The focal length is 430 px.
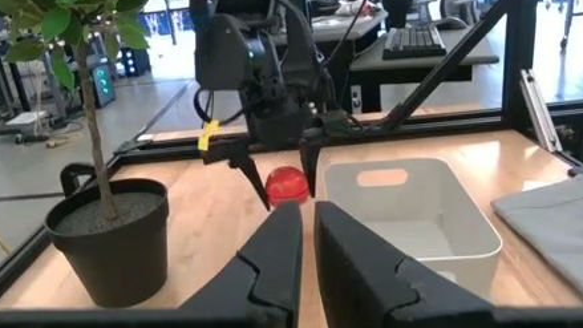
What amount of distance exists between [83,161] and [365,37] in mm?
2605

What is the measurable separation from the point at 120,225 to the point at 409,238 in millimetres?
310

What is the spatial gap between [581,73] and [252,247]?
4.171 metres

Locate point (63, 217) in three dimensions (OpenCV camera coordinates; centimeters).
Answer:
(-23.8, 5.5, 43.7)

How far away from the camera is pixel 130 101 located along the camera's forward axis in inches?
171.64

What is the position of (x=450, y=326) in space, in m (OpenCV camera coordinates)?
(0.016, 0.016, 0.045)

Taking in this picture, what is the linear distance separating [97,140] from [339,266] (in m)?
0.375

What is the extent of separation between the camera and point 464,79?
102.5 cm

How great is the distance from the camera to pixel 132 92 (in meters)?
4.762

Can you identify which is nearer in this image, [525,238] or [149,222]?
[149,222]

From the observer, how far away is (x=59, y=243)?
0.386 metres

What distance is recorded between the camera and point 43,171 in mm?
3054

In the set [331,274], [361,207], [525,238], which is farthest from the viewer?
[361,207]

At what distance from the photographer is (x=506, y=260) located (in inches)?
17.25

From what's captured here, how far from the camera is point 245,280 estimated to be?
0.066 metres

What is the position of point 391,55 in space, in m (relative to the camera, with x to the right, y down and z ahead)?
(0.255, -0.282, 1.113)

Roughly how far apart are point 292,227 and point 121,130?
3.646 metres

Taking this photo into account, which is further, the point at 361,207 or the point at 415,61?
the point at 415,61

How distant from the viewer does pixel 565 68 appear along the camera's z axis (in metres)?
3.640

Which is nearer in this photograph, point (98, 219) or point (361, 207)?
point (98, 219)

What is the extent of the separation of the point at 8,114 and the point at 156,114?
1.459 m

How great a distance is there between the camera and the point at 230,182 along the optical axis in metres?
0.682

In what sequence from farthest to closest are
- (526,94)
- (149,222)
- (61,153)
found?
(61,153) > (526,94) > (149,222)
